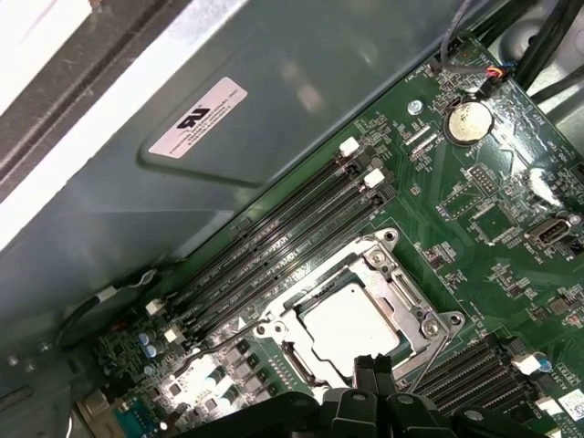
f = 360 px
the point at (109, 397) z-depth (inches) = 8.6
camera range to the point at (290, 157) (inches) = 7.5
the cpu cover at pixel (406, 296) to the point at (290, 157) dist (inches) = 3.7
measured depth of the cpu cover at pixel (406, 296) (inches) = 7.4
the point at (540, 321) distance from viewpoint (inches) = 7.0
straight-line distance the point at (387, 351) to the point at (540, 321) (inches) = 3.0
